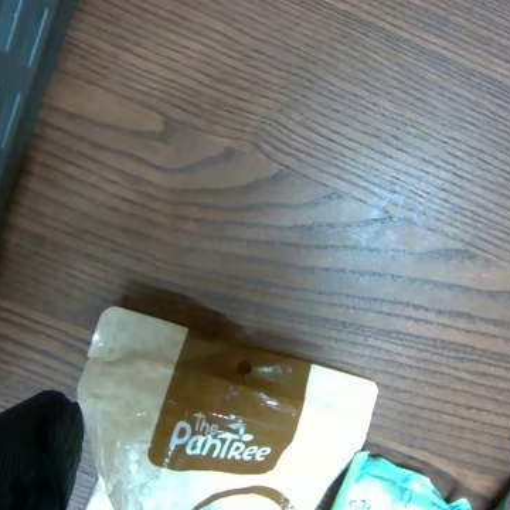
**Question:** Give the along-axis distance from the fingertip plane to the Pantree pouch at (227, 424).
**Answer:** Still 9.7 cm.

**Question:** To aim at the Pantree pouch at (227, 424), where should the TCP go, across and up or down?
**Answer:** 3.2 cm to the left and 10.3 cm down, roughly.

